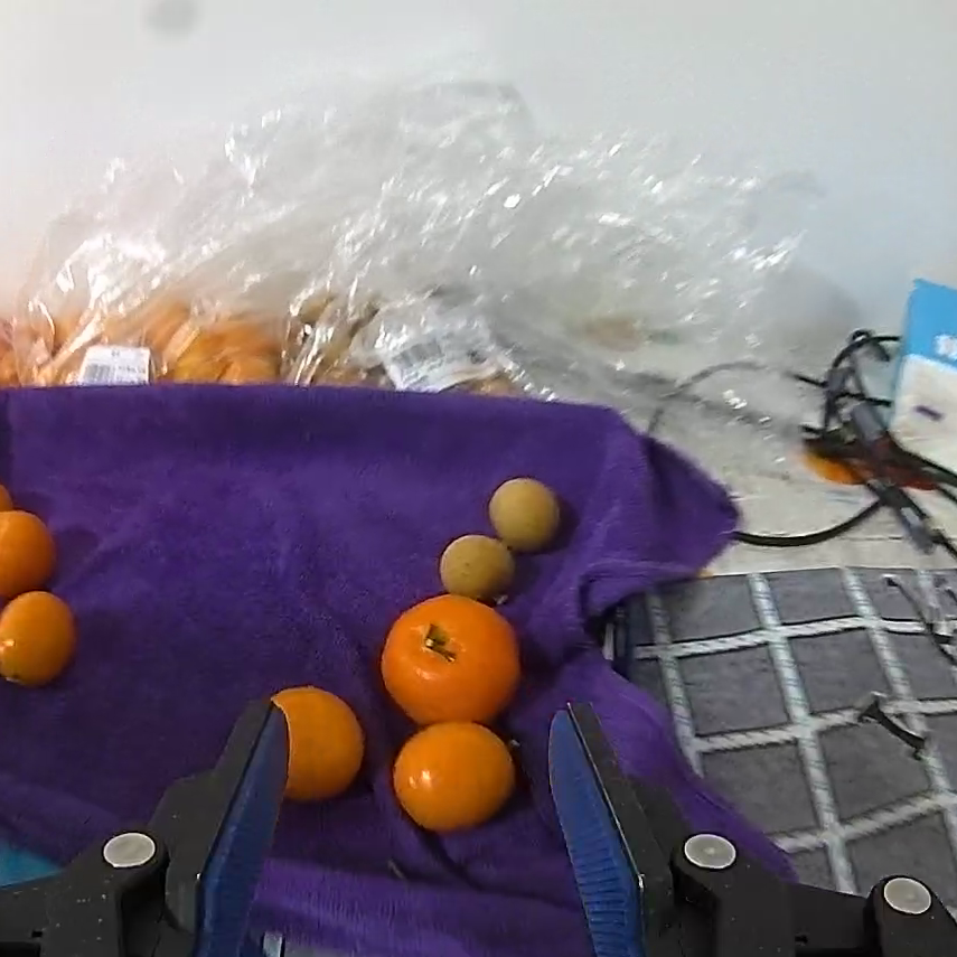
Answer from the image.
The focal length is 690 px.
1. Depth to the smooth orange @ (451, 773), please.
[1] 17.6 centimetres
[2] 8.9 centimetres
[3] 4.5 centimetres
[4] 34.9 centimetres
[1]
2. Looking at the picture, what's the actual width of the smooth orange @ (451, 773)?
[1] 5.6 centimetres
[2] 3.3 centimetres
[2]
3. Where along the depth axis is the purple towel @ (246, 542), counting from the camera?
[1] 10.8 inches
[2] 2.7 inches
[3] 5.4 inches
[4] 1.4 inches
[1]
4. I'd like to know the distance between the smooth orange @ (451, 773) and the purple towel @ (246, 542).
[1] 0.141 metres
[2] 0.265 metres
[1]
